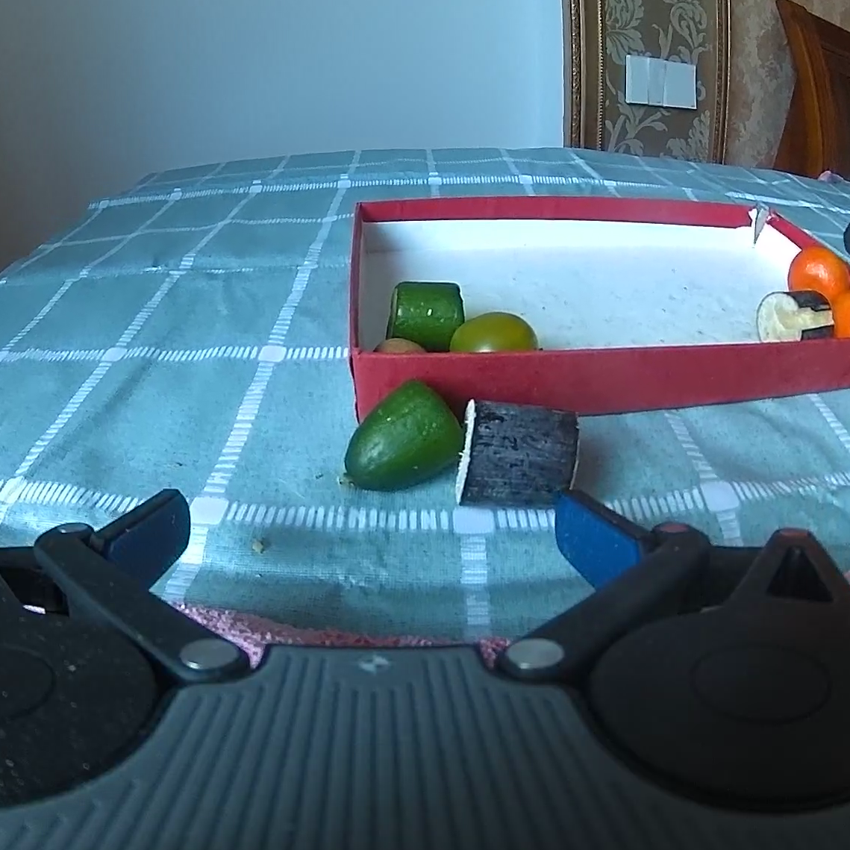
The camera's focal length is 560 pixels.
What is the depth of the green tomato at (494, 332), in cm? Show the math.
Physical span ≈ 3.1 cm
Edges: (455, 332), (533, 332)
Span in pixels = 533 - 455 = 78 px
Distance = focal length · physical span / span in pixels = 560 · 3.1 / 78 = 22.3 cm
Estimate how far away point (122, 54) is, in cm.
71.0
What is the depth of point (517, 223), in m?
0.353
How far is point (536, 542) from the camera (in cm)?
16.1
